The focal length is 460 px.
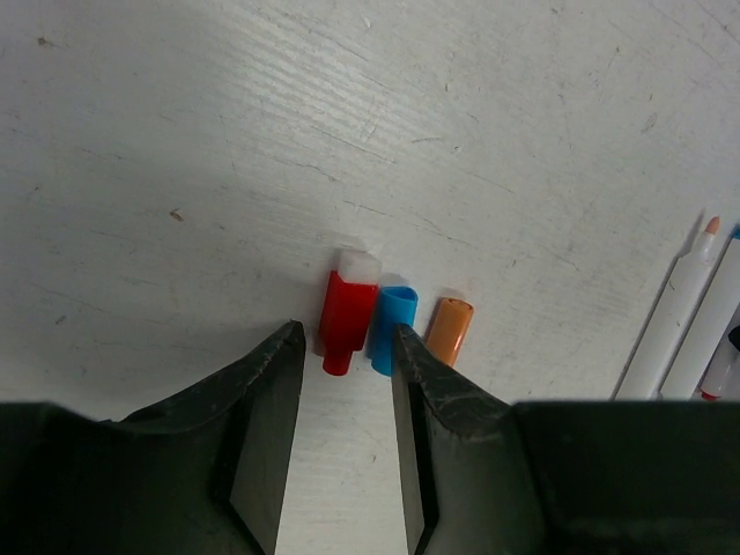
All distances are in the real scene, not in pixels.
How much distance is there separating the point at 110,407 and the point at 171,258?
2.06 inches

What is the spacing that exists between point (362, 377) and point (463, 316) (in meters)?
0.043

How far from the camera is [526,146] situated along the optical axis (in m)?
0.155

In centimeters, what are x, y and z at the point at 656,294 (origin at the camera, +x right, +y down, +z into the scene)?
(13.7, 0.6, 20.8)

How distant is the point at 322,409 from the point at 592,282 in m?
0.124

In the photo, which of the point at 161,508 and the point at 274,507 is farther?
the point at 274,507

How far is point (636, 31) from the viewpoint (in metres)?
0.152

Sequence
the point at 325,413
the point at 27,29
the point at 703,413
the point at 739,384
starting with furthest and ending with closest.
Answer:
1. the point at 739,384
2. the point at 325,413
3. the point at 27,29
4. the point at 703,413

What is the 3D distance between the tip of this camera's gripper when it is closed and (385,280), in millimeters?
23

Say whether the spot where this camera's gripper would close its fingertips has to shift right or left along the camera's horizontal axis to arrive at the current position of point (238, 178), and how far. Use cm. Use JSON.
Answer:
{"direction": "left", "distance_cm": 2.9}

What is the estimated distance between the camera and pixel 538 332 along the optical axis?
0.191 metres

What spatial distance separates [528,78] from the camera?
5.72 inches

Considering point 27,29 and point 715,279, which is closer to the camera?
point 27,29

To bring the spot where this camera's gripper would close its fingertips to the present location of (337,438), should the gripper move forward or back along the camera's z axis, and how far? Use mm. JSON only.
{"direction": "forward", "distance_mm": 26}

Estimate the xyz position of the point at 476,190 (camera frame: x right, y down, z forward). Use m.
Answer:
(0.039, -0.031, 0.154)

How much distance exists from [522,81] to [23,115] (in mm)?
139

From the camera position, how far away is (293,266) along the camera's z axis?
14.2 centimetres

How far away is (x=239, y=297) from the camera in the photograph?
0.140m

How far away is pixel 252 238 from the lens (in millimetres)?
134

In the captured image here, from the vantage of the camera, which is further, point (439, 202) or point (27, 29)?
point (439, 202)

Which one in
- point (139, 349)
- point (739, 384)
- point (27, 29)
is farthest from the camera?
point (739, 384)

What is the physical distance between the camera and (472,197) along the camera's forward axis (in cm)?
15.5

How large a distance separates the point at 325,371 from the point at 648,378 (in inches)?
6.26

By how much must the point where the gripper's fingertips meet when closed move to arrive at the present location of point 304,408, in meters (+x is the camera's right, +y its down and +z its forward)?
(-0.015, 0.029, 0.015)

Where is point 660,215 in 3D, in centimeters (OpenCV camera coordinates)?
(12.6, -2.8, 19.0)

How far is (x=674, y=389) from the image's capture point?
0.233m

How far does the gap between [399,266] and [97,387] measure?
102 mm
